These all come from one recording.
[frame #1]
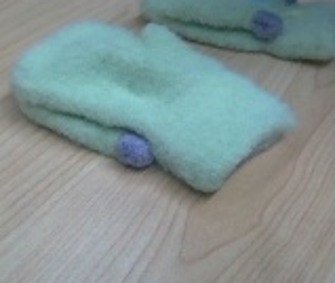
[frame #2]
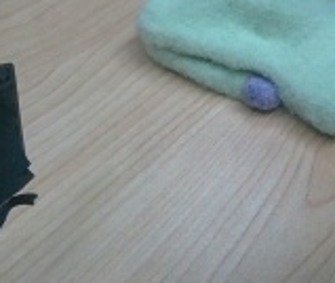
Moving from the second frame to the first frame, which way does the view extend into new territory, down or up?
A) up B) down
A)
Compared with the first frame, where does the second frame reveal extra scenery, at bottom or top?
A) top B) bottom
B)
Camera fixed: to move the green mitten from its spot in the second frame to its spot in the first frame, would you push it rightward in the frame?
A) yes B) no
B)
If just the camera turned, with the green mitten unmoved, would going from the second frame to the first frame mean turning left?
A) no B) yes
A)
